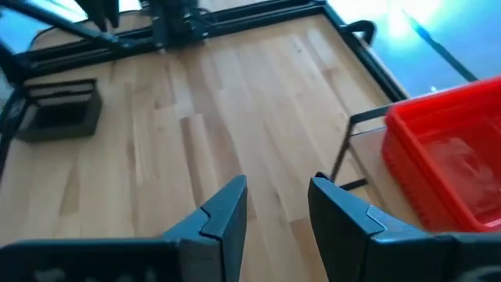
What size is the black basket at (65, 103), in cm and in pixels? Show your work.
Physical size ≈ 14.5 cm
Opposite edges: (24, 114), (101, 106)
Size in pixels = √((101 − 24)² + (114 − 106)²) = 77 px
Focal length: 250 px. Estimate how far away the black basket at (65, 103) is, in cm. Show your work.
Depth = focal length × physical size / size in pixels = 250 × 14.5 / 77 = 47.1 cm
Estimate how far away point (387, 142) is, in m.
0.253
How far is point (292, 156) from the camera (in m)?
0.450
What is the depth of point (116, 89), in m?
0.546
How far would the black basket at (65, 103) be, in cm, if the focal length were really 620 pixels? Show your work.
Depth = focal length × physical size / size in pixels = 620 × 14.5 / 77 = 116.8 cm
